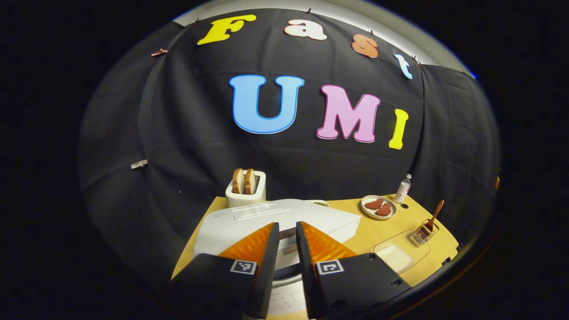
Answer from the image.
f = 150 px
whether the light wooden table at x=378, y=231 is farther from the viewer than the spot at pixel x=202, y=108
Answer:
No.
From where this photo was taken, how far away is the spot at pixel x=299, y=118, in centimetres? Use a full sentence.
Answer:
The spot at pixel x=299, y=118 appears at a camera distance of 57.9 cm.
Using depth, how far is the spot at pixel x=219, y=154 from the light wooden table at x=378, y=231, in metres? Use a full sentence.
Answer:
The vector from the spot at pixel x=219, y=154 to the light wooden table at x=378, y=231 has a length of 0.791 m.
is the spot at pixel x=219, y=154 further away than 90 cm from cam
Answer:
No.
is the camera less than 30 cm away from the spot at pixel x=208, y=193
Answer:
No.
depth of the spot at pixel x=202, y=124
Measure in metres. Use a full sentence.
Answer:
The estimated depth of the spot at pixel x=202, y=124 from the camera is 0.531 m.
